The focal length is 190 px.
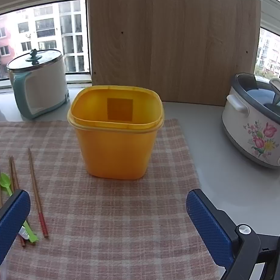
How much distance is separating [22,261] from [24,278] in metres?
0.029

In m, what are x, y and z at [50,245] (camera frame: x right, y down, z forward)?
(-0.135, 0.169, 0.234)

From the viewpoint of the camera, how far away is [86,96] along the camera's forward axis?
0.317 meters

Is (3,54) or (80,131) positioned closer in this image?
(80,131)

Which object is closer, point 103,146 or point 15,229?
point 15,229

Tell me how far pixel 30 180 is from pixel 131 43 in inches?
17.02

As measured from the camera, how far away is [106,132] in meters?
0.254

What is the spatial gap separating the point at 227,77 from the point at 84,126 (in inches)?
20.29

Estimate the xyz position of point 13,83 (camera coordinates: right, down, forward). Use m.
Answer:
(-0.303, -0.139, 0.362)

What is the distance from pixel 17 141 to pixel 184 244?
1.412ft

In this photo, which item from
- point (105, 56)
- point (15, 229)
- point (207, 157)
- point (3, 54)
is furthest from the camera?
point (3, 54)

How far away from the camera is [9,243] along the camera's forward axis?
0.067m

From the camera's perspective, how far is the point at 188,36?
18.53 inches

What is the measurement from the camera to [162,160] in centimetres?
39.7

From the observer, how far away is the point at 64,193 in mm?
309

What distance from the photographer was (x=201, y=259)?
0.801 ft

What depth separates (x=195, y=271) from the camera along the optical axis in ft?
0.749
